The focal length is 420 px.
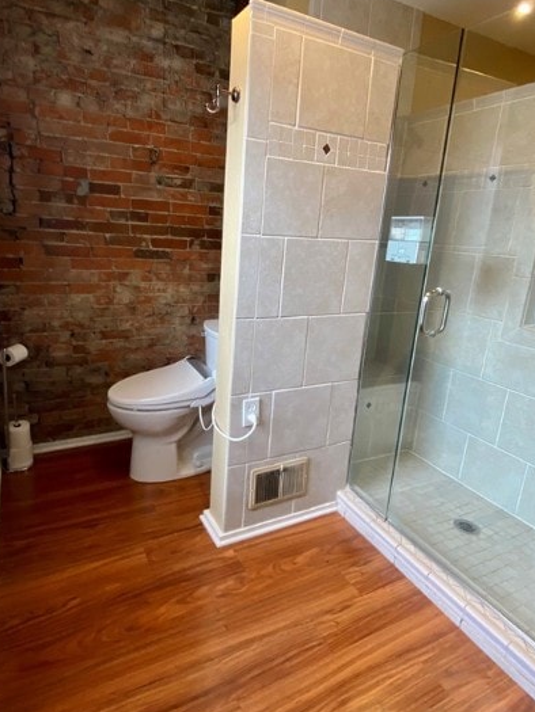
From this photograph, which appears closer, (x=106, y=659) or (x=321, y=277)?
(x=106, y=659)

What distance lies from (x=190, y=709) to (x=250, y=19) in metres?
1.97

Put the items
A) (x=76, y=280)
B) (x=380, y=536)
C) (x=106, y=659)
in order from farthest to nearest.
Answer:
1. (x=76, y=280)
2. (x=380, y=536)
3. (x=106, y=659)

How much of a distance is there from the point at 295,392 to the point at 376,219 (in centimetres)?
76

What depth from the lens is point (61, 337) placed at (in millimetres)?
2190

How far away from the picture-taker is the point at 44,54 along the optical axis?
6.02ft

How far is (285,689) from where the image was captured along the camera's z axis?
1244 mm

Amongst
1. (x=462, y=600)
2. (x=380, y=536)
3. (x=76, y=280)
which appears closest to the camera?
(x=462, y=600)

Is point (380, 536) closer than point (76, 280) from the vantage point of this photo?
Yes

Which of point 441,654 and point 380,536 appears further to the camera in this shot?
point 380,536

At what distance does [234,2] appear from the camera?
7.09 feet

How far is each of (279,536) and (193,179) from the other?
187 cm

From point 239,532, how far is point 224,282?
1.02 meters

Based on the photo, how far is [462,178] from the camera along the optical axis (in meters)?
2.09

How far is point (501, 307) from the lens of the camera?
2.07 metres

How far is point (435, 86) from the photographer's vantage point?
1877 millimetres

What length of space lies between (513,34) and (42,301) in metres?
2.71

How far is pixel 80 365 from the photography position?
228 cm

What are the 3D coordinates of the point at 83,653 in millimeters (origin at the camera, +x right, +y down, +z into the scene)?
(-553, 880, 1267)

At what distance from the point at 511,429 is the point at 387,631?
1.11 m

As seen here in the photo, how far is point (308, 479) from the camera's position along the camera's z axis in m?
1.88

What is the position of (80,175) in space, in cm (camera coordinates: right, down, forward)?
(-95, -91, 203)

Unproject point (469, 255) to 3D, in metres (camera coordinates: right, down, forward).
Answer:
(0.99, -0.51, 2.15)
